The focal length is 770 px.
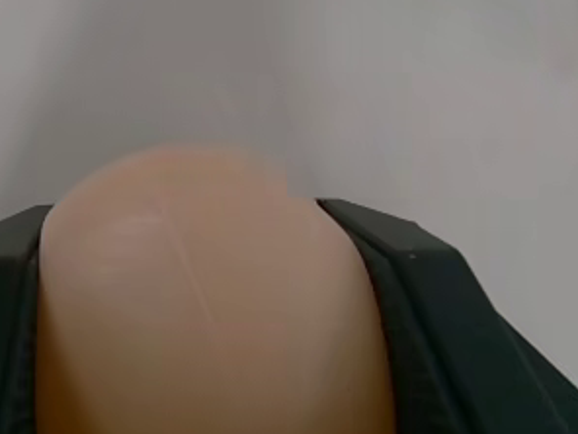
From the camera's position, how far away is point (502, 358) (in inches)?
2.65

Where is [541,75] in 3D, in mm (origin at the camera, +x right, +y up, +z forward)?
(47, 27, 156)

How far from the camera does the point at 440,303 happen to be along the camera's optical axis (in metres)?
0.072

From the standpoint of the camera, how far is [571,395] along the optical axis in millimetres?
67

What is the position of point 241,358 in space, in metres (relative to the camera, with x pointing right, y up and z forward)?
(-0.004, -0.012, 0.069)

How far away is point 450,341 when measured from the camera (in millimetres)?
68

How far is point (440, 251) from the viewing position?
0.258 feet

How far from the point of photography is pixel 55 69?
0.141 m

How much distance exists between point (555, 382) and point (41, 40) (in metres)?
0.113

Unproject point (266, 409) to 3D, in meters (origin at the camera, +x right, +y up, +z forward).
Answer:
(-0.002, -0.016, 0.068)

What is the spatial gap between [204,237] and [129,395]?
0.016m

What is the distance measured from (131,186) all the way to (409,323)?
0.030 m

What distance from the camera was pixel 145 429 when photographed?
0.221 feet

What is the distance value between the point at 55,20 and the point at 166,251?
3.63 inches

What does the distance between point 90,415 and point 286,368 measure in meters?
0.018

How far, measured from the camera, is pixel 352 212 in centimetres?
8.9

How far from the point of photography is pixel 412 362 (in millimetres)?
70
